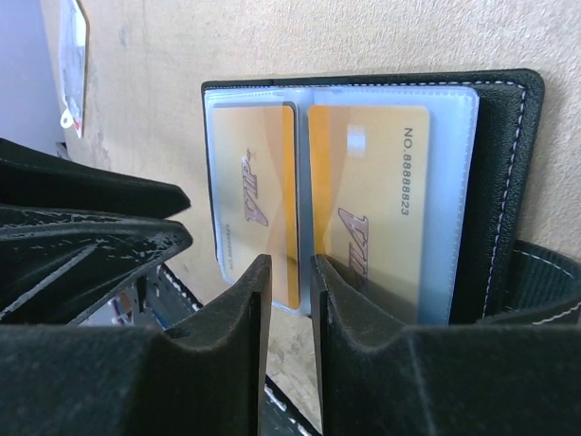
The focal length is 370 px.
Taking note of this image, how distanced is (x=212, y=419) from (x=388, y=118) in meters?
0.086

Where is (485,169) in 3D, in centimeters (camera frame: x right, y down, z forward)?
(5.0, -1.2, 9.4)

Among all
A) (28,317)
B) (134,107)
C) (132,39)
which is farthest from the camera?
(134,107)

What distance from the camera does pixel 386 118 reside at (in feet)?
0.345

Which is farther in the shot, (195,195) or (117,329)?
(195,195)

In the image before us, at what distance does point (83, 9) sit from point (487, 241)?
413mm

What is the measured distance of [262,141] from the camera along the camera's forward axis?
0.153 meters

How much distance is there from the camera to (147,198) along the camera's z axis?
0.550 ft

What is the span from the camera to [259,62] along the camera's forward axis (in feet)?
0.540

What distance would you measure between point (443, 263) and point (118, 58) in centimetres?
31.2

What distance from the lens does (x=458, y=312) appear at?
10.5 cm

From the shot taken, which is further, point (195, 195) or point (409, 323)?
point (195, 195)

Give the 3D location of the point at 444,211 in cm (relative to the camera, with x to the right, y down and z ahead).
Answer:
(4.1, -0.2, 9.7)

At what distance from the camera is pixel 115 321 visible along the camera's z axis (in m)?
0.487

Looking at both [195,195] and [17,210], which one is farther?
[195,195]

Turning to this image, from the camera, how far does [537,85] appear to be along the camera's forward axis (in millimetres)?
84

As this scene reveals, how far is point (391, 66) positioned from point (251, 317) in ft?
0.280

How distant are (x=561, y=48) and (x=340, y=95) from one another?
59 mm

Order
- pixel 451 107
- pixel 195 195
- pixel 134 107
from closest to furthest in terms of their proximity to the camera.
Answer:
pixel 451 107, pixel 195 195, pixel 134 107

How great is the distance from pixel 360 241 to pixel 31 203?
135mm

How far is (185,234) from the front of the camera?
15.4 centimetres

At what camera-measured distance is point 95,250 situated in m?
0.142

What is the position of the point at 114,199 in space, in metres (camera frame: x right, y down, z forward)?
(-0.077, -0.008, 0.163)
